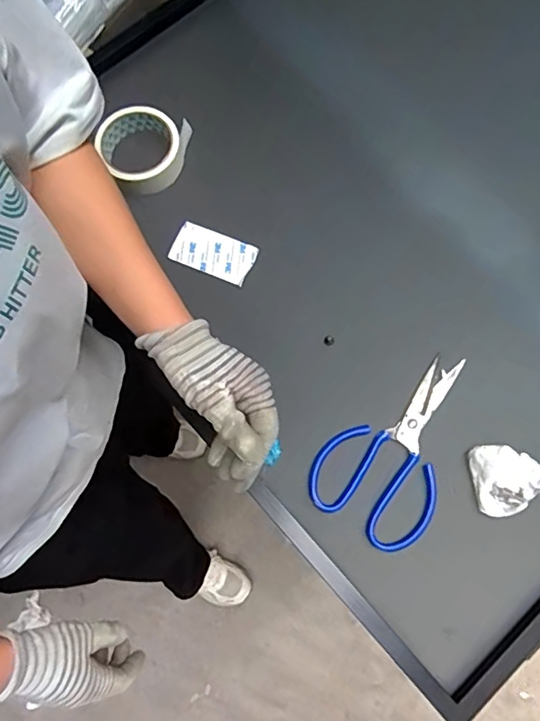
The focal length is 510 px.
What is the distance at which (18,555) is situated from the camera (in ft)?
1.764

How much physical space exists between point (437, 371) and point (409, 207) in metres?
0.239

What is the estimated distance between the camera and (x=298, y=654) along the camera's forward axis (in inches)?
50.19

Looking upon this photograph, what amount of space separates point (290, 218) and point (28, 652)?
0.583 meters

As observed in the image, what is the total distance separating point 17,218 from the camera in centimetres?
29.4

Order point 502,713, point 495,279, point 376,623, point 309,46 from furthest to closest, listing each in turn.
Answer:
point 502,713 → point 309,46 → point 495,279 → point 376,623

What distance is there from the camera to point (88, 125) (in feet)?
1.258

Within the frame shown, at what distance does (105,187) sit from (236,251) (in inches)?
7.24

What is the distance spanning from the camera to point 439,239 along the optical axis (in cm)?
63.1

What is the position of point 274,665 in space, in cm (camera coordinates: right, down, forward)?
(1.1, 75.6, 127.2)

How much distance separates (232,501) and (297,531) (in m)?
0.930

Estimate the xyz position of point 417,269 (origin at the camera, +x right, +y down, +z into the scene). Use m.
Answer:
(0.188, -0.116, 0.652)

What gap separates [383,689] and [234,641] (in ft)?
1.226

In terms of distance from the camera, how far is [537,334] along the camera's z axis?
587 millimetres

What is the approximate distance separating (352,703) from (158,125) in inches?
51.71

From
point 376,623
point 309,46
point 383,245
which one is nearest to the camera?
point 376,623

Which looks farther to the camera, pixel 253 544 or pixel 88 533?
pixel 253 544

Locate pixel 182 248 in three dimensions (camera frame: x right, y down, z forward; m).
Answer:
(-0.095, -0.122, 0.560)

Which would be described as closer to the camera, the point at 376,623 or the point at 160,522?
the point at 376,623

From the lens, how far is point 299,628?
1.290 meters

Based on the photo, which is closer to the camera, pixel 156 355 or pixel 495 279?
pixel 156 355

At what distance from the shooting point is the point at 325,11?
2.519 ft

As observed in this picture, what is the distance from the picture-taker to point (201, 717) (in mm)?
1236
